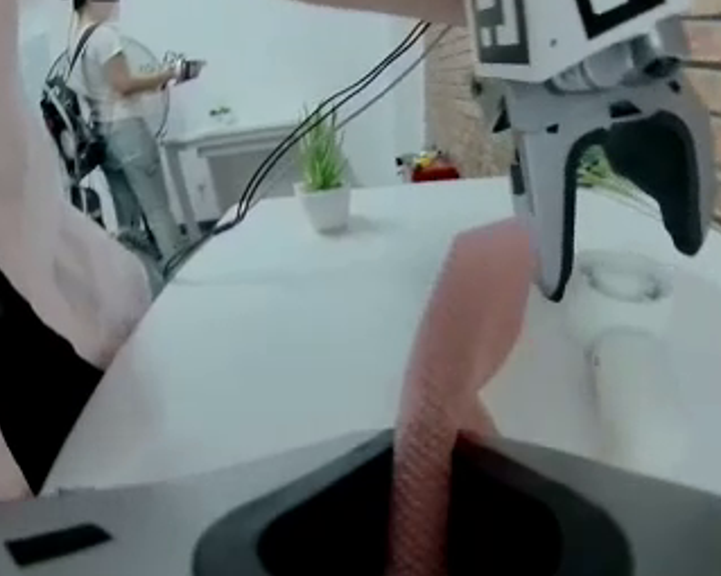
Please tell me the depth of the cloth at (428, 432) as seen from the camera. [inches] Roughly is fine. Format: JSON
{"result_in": 4}
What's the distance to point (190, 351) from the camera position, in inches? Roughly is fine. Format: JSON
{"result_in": 9}
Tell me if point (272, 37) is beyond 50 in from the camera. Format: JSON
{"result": true}
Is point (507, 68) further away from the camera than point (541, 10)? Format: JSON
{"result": true}
